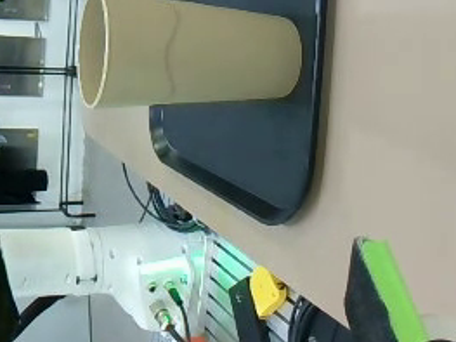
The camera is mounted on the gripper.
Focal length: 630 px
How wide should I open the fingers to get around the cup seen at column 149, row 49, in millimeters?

70 mm

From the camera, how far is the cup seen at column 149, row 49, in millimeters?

422 mm

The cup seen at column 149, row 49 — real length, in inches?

6.7 in

